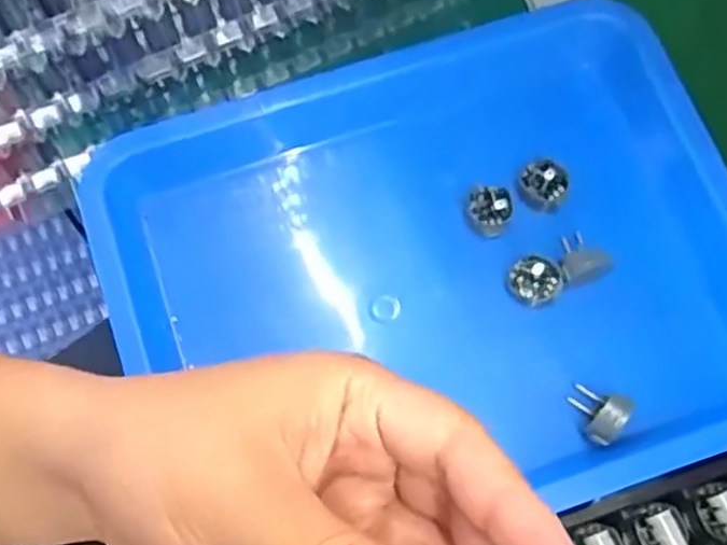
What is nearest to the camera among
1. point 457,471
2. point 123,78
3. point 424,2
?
point 457,471

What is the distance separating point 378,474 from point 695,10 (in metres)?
1.26

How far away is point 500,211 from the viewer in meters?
0.43

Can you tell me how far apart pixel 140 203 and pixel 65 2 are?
0.379 ft

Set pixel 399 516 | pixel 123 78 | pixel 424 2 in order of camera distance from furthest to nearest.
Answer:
pixel 424 2, pixel 123 78, pixel 399 516

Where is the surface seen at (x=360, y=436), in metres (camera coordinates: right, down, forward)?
(-0.001, 0.047, 0.208)

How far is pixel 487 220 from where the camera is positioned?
0.43 metres

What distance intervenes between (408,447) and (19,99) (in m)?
0.29

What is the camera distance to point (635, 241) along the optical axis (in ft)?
1.35

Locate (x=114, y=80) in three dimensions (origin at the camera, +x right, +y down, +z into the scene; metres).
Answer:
(-0.127, -0.096, 0.402)

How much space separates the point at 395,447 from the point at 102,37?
27.9 cm

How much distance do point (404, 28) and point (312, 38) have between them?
53 millimetres

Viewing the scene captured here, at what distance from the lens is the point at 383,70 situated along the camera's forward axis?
0.44 metres

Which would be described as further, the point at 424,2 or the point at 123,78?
the point at 424,2

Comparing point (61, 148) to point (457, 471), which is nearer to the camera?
point (457, 471)

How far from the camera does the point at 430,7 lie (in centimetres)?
46.4

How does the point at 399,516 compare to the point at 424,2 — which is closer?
the point at 399,516

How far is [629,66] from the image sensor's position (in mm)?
430

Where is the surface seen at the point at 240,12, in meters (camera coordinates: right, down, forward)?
(-0.063, -0.130, 0.407)

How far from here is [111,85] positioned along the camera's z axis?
40.3 cm

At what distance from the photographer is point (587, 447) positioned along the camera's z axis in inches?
14.86

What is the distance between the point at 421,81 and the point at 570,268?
0.440 ft

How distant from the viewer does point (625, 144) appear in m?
0.42
